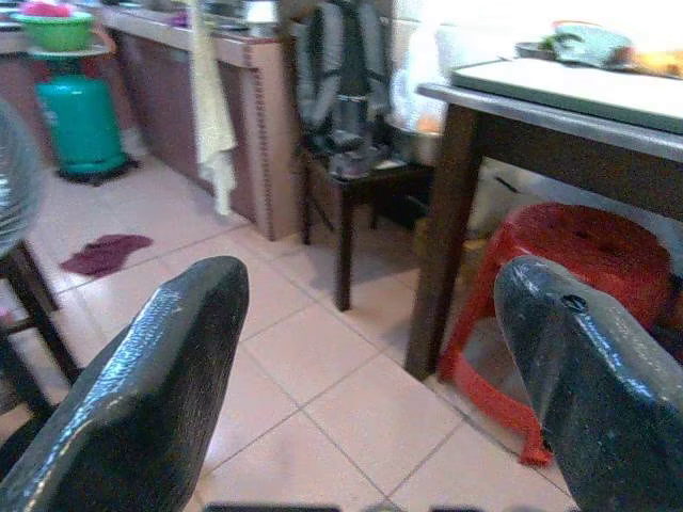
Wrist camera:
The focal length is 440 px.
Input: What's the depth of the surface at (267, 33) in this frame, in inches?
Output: approx. 48.1 in
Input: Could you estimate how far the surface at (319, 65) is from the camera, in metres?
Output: approx. 1.155 m
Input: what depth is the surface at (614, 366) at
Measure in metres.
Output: approx. 0.062 m
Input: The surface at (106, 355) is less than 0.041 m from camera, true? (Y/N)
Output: N
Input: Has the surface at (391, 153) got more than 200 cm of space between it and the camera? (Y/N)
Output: N
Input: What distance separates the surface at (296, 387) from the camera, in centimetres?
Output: approx. 102.2 cm
